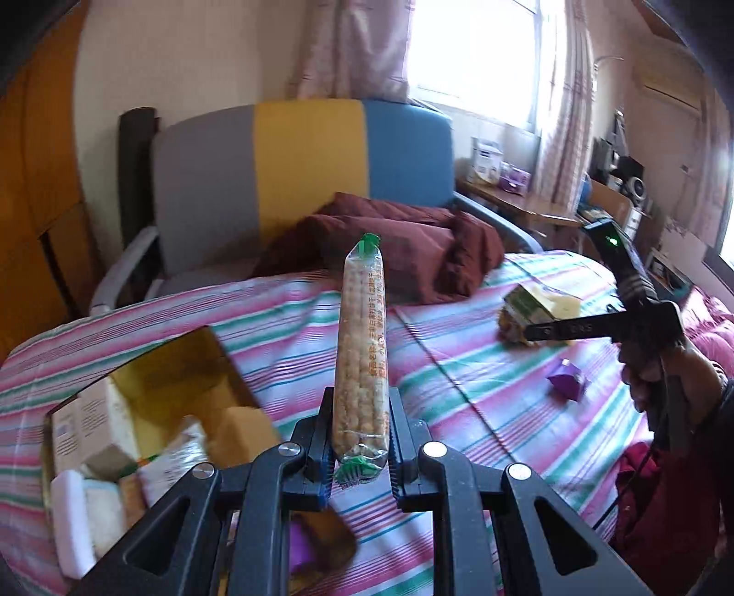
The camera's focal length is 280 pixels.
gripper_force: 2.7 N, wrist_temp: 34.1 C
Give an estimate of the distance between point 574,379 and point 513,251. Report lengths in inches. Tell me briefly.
Roughly 25.2 inches.
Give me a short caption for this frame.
Gripper holding a long snack-like packet
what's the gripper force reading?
2.7 N
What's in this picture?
A black gripper holds a long clear packet with green ends over a striped cloth, with an open box of items on the left, a striped-back chair behind, and a hand holding a black device on the right.
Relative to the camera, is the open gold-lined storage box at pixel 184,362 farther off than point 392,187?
No.
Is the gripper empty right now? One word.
No
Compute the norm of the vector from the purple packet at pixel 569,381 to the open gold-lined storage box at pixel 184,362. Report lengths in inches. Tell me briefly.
~18.4 inches
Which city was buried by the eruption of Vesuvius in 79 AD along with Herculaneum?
Pompeii was buried along with Herculaneum.
